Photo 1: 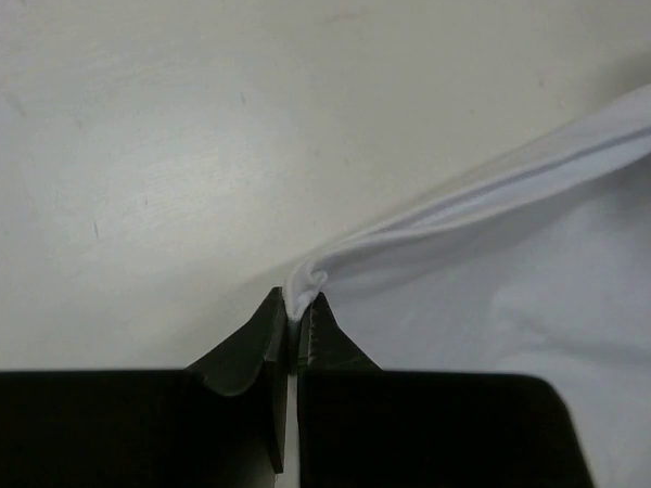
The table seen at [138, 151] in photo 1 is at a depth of 227 mm.
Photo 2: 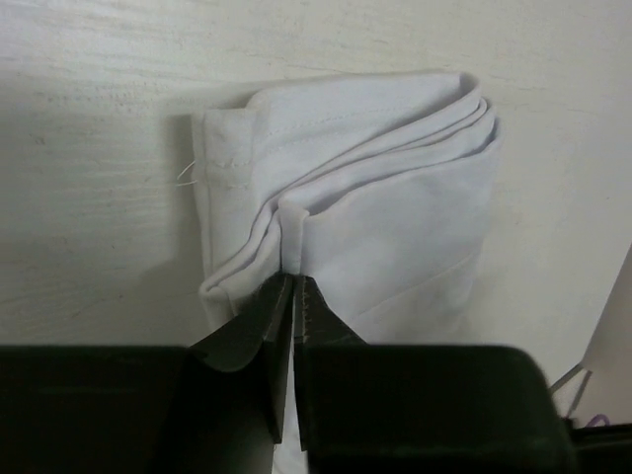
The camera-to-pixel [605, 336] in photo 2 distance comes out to 621 mm.
